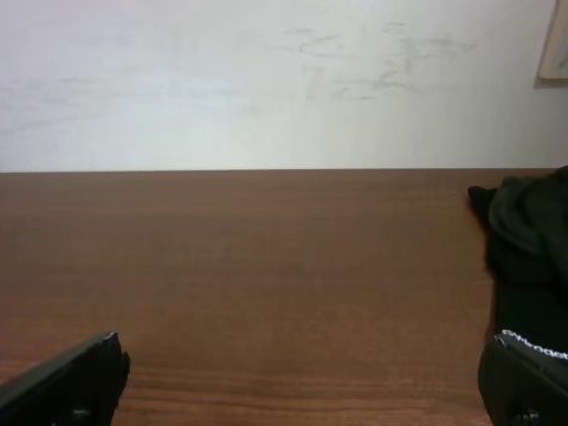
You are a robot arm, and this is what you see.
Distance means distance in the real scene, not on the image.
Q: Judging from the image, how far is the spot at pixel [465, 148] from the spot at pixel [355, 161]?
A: 18.0 cm
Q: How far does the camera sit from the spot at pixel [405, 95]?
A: 57.9 cm
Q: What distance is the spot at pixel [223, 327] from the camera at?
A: 33.1 cm
